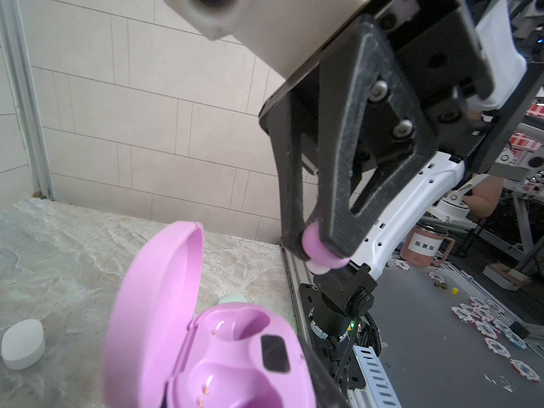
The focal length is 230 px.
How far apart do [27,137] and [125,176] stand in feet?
0.820

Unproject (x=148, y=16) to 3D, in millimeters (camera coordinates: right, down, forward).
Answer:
(-272, -385, 488)

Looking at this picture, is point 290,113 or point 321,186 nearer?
point 321,186

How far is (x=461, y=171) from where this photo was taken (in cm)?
37.1

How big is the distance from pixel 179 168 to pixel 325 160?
0.604 m

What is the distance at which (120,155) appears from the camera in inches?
23.27

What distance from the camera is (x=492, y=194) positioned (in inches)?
47.43

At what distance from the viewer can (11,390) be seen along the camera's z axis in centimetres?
22.1

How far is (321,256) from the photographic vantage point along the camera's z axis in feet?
0.306

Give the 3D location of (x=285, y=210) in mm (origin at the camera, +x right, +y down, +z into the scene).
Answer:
(5, 3, 108)

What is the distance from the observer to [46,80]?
1.655ft

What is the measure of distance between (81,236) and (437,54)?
63.7 centimetres

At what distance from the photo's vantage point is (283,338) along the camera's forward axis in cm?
7.6

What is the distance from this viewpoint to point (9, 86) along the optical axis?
0.473 meters

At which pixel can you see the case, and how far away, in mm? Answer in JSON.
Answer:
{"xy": [229, 353], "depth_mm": 68}

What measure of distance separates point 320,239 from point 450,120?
0.282ft

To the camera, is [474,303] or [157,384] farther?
[474,303]

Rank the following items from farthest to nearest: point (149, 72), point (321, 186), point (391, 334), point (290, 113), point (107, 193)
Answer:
point (107, 193)
point (149, 72)
point (391, 334)
point (290, 113)
point (321, 186)
